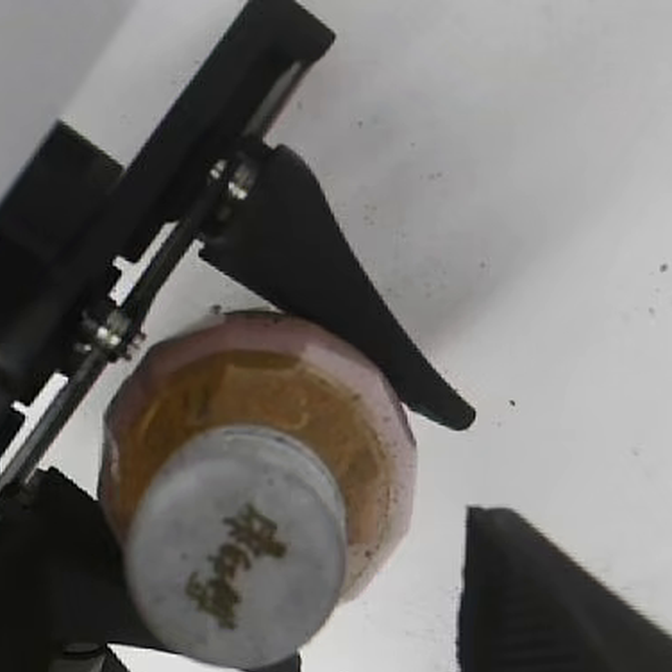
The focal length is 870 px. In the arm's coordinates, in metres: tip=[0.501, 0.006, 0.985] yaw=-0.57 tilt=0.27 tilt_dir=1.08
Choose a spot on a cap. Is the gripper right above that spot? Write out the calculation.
Cap: pixel (235, 551)
Going straight down, the gripper lands at: (258, 580)
Offset right in the picture: about -0.003 m
Offset up in the picture: about 0.009 m
Picture right, in the arm's axes = (cos(yaw), sin(yaw)) = (cos(-0.57), sin(-0.57)) = (0.842, -0.540)
Picture up, in the arm's axes = (-sin(yaw), cos(yaw)) = (0.540, 0.842)
Move = offset right * picture right + offset up * picture up = -0.003 * (0.842, -0.540) + 0.009 * (0.540, 0.842) = (0.002, 0.009) m
New position = tip + move = (0.501, 0.006) + (0.002, 0.009) = (0.503, 0.015) m
Distance to move = sqrt(0.002^2 + 0.009^2) = 0.009 m
Lined up (within 0.02 m)? 0.009 < 0.02, so yes
